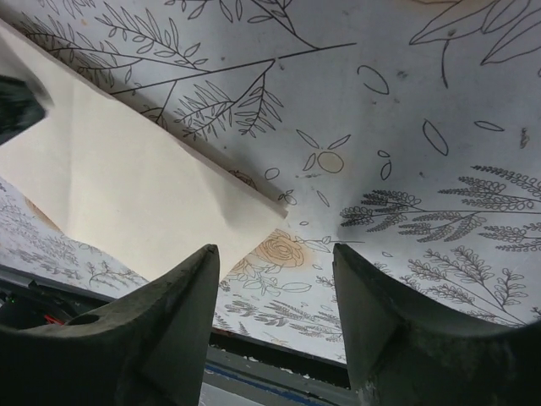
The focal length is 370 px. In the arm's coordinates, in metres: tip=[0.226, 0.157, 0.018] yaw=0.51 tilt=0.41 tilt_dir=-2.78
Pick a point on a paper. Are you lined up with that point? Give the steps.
Paper: pixel (135, 196)
Where the gripper would land: (290, 224)
Offset right in the picture: about -0.083 m
Offset up in the picture: about -0.011 m (measured in the arm's xy plane; from this camera angle, the point appears above the landing spot)
Picture right, in the arm's axes = (cos(yaw), sin(yaw)) = (cos(0.51), sin(0.51)) = (0.873, 0.488)
Picture up, in the arm's axes = (-sin(yaw), cos(yaw)) = (-0.488, 0.873)
Move = offset right * picture right + offset up * picture up = -0.083 * (0.873, 0.488) + (-0.011) * (-0.488, 0.873) = (-0.067, -0.050) m
Goal = tip + move = (0.226, 0.157) + (-0.067, -0.050) = (0.159, 0.107) m
Distance to move = sqrt((-0.067)^2 + (-0.050)^2) = 0.084 m
Lined up (within 0.02 m)? 0.084 >= 0.02, so no
